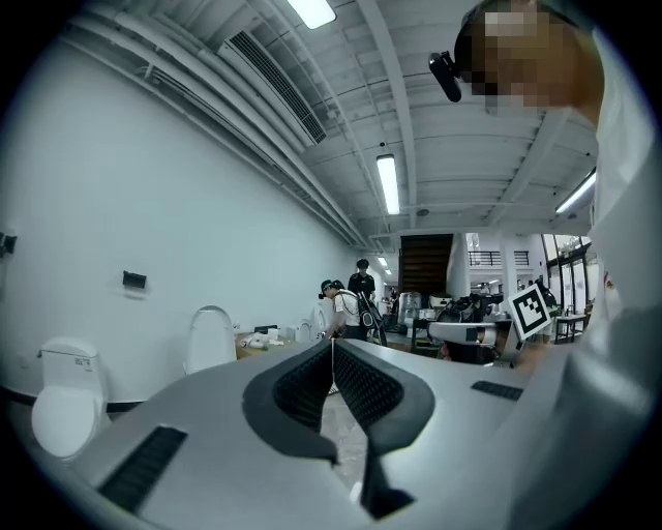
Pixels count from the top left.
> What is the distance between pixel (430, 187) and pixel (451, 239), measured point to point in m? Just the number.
1.87
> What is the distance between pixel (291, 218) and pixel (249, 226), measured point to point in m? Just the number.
0.69
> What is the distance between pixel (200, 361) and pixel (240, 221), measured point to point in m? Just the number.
1.31
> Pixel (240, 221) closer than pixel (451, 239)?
Yes
